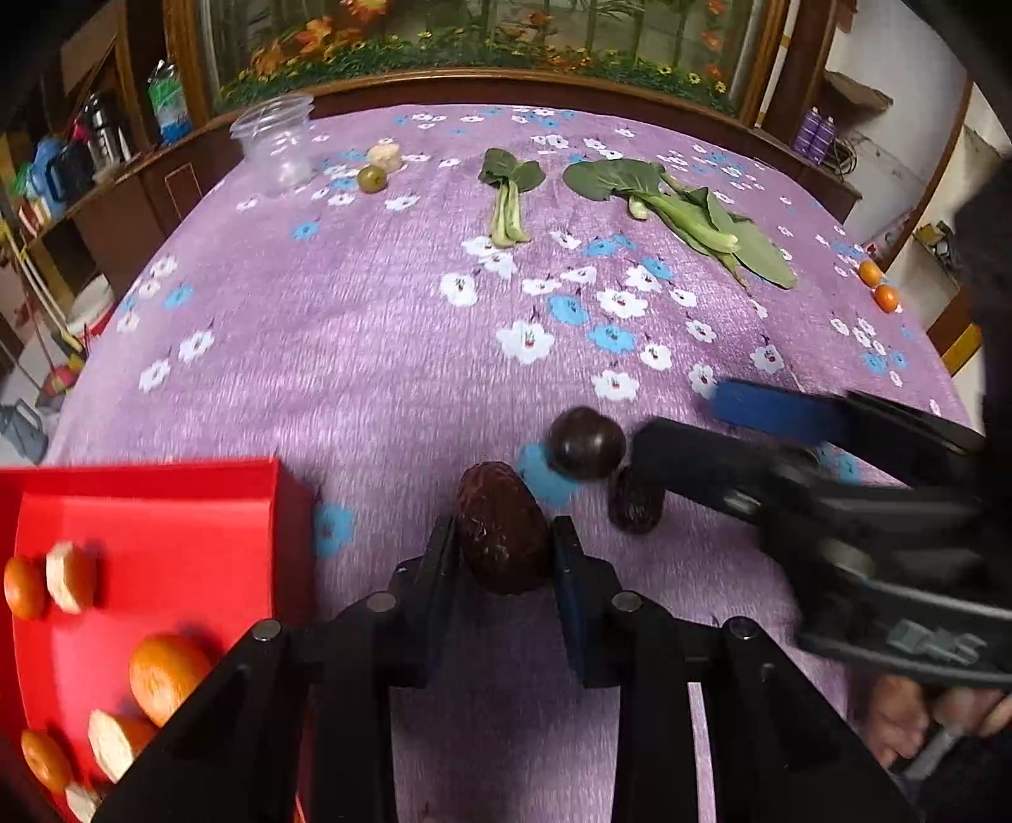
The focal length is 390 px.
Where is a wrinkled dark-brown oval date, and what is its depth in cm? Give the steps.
Position in the image: (500, 521)
Opposite edges: (459, 536), (544, 519)
Apparent size = √((544 − 459)² + (536 − 519)²) = 87 px
Actual size ≈ 2.6 cm
Depth = focal length × actual size ÷ apparent size = 390 × 2.6 ÷ 87 = 11.7 cm
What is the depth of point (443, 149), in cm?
31.0
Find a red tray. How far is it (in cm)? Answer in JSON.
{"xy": [202, 549], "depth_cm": 11.5}
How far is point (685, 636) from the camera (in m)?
0.067
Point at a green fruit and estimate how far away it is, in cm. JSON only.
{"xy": [370, 178], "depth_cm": 24.2}
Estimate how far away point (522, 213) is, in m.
0.242
